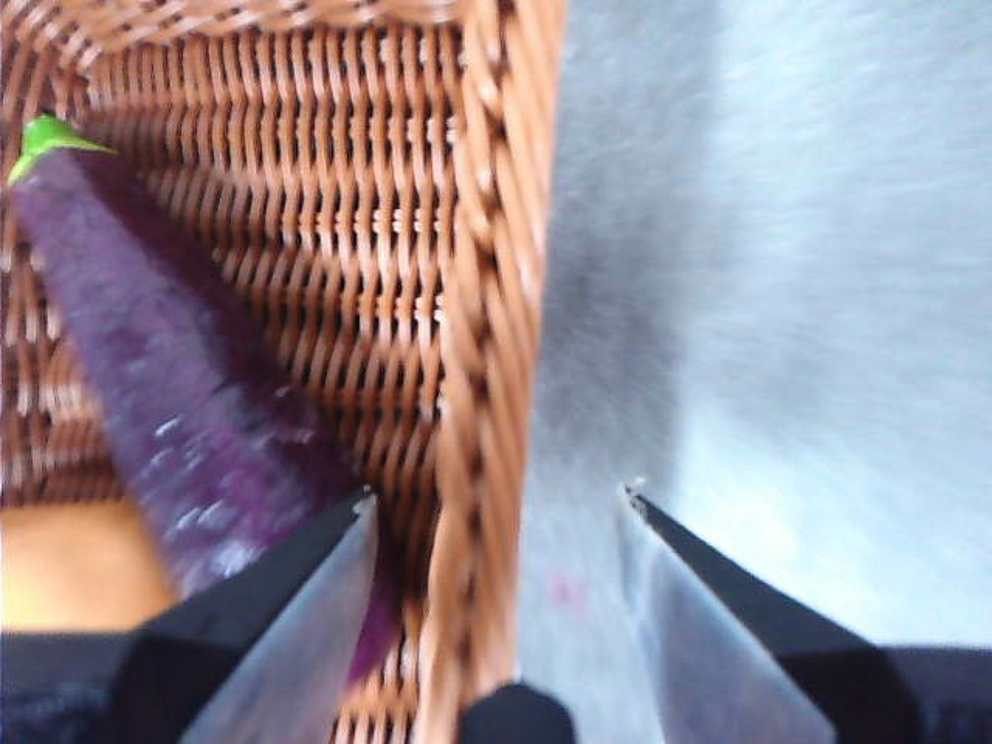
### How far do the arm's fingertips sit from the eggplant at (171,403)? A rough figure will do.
0.08 m

